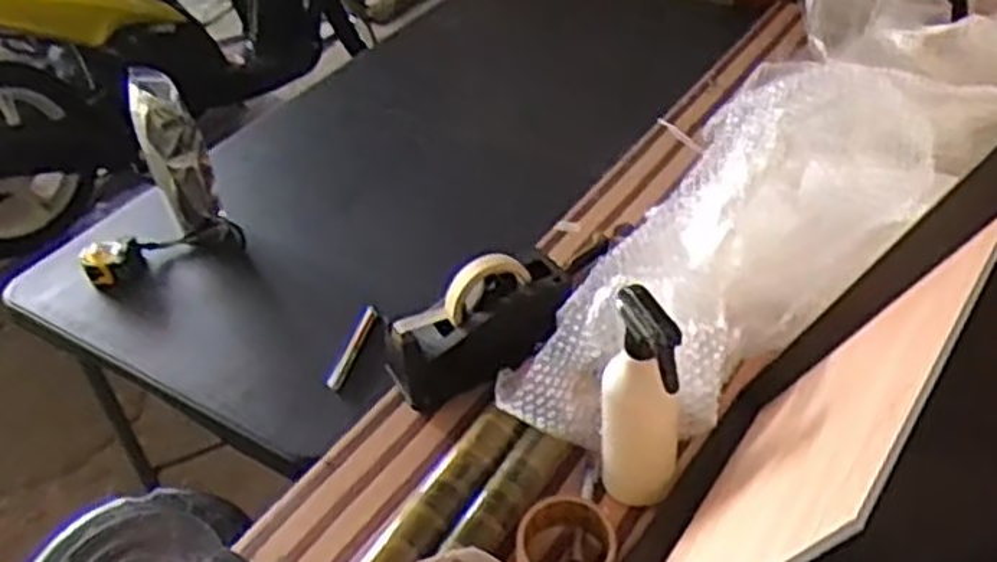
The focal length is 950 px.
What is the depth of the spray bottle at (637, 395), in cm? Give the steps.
Opposite edges: (641, 284), (633, 507)
Physical size ≈ 19.3 cm
Apparent size = sqrt((641 - 633)^2 + (507 - 284)^2) = 223 px
Distance from the camera = focal length * physical size / apparent size = 950 * 19.3 / 223 = 82.2 cm
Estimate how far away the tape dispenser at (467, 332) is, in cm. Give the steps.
Opposite edges: (399, 387), (556, 263)
Physical size ≈ 21.2 cm
Apparent size = sqrt((556 - 399)^2 + (387 - 263)^2) = 200 px
Distance from the camera = focal length * physical size / apparent size = 950 * 21.2 / 200 = 100.7 cm
